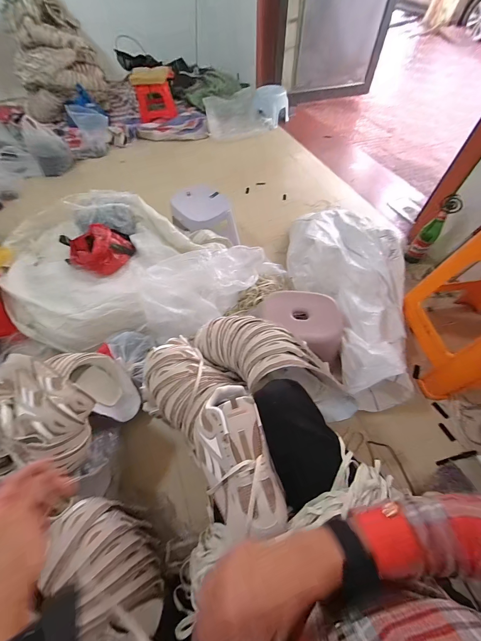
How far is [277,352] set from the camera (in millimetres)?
555

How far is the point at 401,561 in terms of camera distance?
0.241 metres

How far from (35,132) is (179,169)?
0.929 m

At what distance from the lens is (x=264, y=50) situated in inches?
75.95

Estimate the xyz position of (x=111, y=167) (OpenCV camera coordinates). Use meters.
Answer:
(-0.999, -1.179, 1.920)

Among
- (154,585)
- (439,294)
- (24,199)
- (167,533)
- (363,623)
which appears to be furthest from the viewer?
(24,199)

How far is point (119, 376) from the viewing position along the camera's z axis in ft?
2.707

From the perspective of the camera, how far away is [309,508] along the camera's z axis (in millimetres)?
379

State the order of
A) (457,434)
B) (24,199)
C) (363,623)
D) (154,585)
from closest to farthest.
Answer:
(363,623), (154,585), (457,434), (24,199)

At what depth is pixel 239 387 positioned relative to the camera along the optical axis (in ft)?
1.706

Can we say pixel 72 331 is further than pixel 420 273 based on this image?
No

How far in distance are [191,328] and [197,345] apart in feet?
0.432

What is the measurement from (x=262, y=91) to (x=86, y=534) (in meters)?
2.674

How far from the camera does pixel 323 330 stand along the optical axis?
33.68 inches

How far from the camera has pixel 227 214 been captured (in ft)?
3.686

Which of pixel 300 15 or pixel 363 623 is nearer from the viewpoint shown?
pixel 363 623

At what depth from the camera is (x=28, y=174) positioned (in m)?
1.810

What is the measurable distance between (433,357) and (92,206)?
4.866 feet

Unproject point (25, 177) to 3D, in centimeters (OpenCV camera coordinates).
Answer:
(-155.1, -103.5, 179.4)

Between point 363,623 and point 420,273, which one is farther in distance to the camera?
point 420,273

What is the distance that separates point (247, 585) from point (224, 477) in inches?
6.27

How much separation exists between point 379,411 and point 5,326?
1.454 metres

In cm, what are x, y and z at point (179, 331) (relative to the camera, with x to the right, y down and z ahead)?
(-20.2, 3.6, 82.5)
